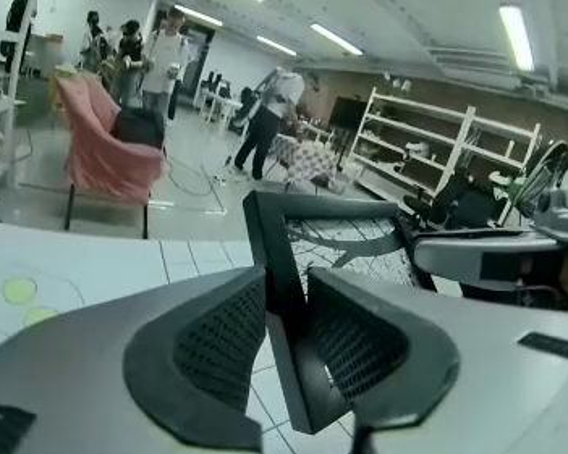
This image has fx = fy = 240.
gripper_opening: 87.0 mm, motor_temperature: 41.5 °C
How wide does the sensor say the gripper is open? The sensor says the gripper is open 87.0 mm.
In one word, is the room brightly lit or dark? Bright
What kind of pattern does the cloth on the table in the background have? It has a checkered pattern.
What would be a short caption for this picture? Gripper holding a black frame
Order point 387,112 and the pink armchair near 107,152 by distance to the camera: which is closest? the pink armchair near 107,152
Estimate depth: point 371,5. (in cm) around 237 cm
